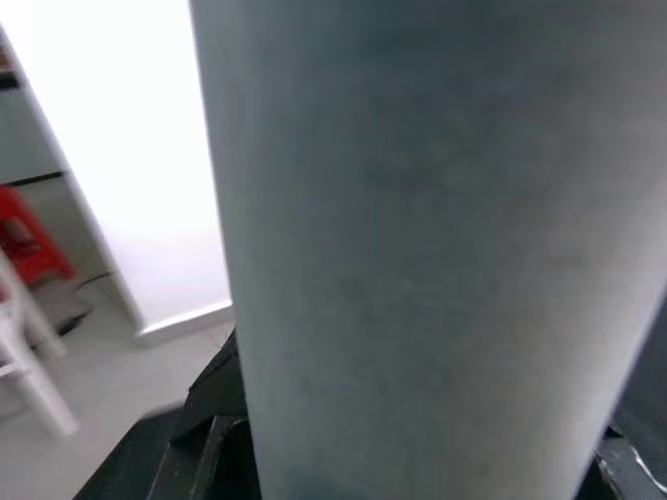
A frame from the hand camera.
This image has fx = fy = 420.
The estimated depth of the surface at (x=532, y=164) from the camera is 4.6 centimetres.
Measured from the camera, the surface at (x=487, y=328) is 5.1 centimetres away.
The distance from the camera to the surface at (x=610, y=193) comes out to 4.8 centimetres.
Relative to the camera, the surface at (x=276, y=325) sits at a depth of 5.7 centimetres.
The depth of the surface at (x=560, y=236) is 4.8 centimetres.
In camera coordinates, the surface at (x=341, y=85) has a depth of 4.6 centimetres.
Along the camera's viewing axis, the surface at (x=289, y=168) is 5.0 centimetres out.
